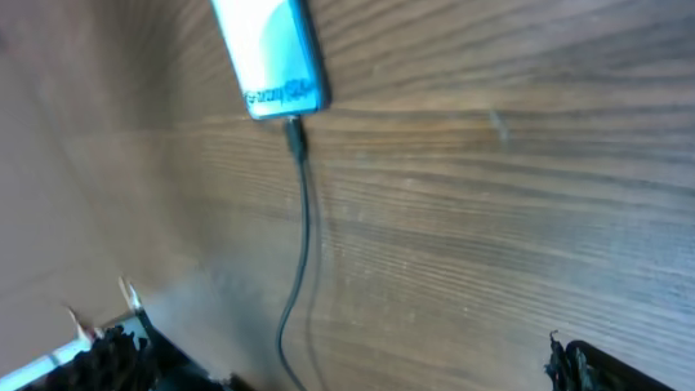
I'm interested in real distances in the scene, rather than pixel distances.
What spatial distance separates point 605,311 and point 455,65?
118 mm

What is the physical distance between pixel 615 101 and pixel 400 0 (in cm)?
9.3

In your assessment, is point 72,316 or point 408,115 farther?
point 72,316

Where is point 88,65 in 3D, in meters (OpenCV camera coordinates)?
(-0.300, -0.151, 0.494)

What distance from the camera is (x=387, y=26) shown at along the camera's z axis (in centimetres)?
18.6

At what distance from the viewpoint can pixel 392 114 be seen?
204mm

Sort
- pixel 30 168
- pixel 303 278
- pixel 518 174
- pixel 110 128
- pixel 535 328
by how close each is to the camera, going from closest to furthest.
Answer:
pixel 518 174, pixel 535 328, pixel 303 278, pixel 110 128, pixel 30 168

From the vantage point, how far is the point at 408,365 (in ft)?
0.92

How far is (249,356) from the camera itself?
1.681ft

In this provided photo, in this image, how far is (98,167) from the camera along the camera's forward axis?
0.65 meters

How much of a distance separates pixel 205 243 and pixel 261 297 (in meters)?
0.10

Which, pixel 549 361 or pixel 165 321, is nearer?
pixel 549 361

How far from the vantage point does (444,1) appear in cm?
16.3

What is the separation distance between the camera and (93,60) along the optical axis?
0.47 metres

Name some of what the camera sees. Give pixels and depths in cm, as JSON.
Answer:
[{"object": "phone", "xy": [264, 44], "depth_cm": 23.8}]

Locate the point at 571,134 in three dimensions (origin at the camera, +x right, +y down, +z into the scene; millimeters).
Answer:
(81, -22, 149)

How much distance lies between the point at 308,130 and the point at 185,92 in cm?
15.0

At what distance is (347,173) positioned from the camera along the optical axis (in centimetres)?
24.5
